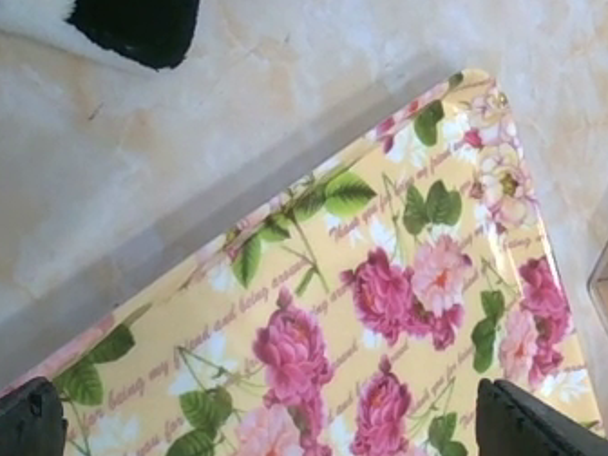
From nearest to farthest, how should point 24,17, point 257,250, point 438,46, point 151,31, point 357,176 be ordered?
point 24,17 → point 151,31 → point 257,250 → point 357,176 → point 438,46

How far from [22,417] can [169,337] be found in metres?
0.104

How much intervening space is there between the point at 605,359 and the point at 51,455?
33.9 centimetres

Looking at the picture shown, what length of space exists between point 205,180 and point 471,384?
150mm

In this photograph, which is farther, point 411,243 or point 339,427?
point 411,243

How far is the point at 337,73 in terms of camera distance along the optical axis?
280 millimetres

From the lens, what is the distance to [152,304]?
0.720ft

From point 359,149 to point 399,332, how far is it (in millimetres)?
70

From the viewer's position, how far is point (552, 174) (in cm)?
37.7

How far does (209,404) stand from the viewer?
0.760ft

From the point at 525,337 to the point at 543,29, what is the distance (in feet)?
0.466

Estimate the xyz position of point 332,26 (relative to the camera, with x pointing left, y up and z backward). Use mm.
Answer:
(-9, 69, -279)

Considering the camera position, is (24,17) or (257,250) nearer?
(24,17)

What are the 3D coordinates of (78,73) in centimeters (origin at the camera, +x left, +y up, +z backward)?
(6.1, 4.2, -21.3)

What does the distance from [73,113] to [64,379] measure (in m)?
0.071

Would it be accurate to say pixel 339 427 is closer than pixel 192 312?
No

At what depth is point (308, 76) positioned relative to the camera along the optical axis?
0.889 ft

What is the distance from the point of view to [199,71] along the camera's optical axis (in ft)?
0.788

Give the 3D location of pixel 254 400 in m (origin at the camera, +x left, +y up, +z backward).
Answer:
(0.016, -0.055, -0.243)

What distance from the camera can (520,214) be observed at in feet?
1.102

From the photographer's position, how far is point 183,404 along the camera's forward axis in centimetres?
22.6

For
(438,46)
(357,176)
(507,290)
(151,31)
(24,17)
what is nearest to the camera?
(24,17)

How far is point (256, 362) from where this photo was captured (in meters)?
0.244
